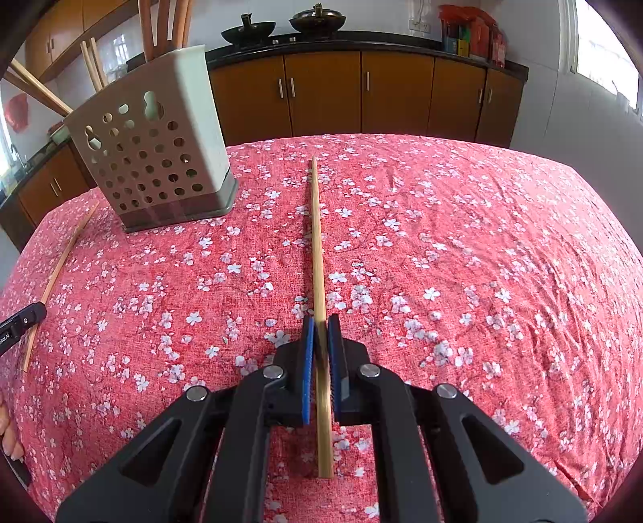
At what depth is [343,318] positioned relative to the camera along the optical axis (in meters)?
0.136

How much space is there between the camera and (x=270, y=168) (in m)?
0.249

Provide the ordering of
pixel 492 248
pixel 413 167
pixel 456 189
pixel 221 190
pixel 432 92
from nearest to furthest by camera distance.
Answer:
pixel 492 248 → pixel 221 190 → pixel 456 189 → pixel 413 167 → pixel 432 92

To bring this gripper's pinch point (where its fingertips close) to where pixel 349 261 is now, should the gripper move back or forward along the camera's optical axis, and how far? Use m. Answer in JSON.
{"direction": "forward", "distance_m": 0.033}

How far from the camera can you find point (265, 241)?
7.01 inches

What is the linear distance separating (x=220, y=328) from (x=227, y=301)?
1.9 cm

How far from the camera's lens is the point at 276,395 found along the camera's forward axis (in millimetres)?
72

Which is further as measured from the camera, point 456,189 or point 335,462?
point 456,189

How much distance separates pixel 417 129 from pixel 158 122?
1488 mm

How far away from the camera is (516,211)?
195mm

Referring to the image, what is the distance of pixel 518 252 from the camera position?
159mm

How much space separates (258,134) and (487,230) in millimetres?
1318

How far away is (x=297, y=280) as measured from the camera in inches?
6.10

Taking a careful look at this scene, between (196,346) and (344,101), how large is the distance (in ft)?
4.405

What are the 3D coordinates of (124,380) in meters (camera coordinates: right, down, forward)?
(-0.127, 0.077, 0.108)

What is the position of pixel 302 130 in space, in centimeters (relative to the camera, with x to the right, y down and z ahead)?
(-10.4, -71.7, 122.1)

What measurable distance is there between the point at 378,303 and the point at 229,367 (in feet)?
0.301

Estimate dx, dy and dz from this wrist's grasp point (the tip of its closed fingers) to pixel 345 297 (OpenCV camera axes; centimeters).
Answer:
(1.3, -1.6, 1.6)

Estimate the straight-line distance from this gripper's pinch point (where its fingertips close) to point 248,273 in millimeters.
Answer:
64

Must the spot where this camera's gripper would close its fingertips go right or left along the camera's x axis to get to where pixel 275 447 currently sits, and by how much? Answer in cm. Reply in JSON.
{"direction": "left", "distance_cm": 2.2}

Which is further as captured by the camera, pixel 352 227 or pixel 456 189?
pixel 456 189

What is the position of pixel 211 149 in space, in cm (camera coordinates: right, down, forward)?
(-8.6, -8.9, 16.9)

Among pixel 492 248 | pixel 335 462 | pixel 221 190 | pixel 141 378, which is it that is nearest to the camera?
pixel 335 462

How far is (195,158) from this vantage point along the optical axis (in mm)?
160

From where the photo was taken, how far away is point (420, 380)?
0.358 feet

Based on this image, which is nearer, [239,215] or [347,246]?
[347,246]

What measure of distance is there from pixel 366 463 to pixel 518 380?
97 millimetres
